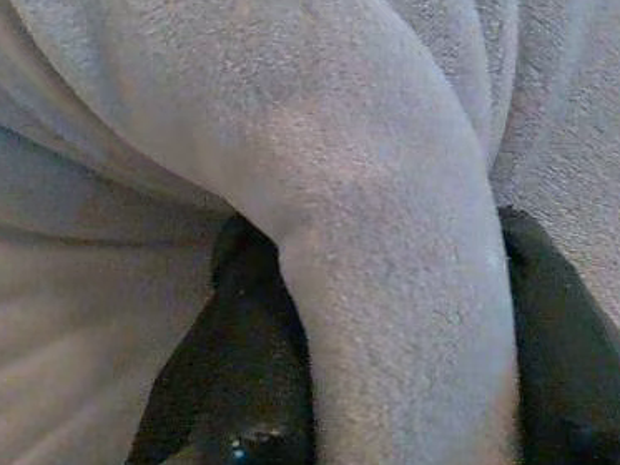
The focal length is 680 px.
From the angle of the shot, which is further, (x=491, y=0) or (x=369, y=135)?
(x=491, y=0)

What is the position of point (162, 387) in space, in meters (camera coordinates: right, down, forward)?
(-0.013, 0.014, 0.063)

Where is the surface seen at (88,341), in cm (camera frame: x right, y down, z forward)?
(-3.2, 1.6, 10.1)

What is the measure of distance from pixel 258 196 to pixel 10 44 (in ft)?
0.118

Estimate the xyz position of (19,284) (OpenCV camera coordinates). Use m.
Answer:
(-0.045, 0.008, 0.108)

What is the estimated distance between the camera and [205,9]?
0.066 metres

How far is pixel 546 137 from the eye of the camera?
0.331 feet

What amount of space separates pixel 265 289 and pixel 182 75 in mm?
23

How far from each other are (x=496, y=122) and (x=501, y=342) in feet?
0.138

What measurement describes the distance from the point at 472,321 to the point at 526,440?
0.039 ft

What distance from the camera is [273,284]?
0.219 feet

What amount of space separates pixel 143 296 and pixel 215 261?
0.108ft

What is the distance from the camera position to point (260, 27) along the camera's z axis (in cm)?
6.5

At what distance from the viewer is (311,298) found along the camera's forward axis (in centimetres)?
6.3

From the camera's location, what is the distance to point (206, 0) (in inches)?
2.60

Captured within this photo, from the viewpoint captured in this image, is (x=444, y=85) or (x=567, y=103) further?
(x=567, y=103)

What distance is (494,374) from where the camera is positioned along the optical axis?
6.1cm

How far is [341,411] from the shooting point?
6.0cm

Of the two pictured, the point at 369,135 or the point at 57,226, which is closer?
the point at 369,135

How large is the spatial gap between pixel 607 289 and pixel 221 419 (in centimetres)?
6.6

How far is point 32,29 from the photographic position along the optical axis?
0.235ft
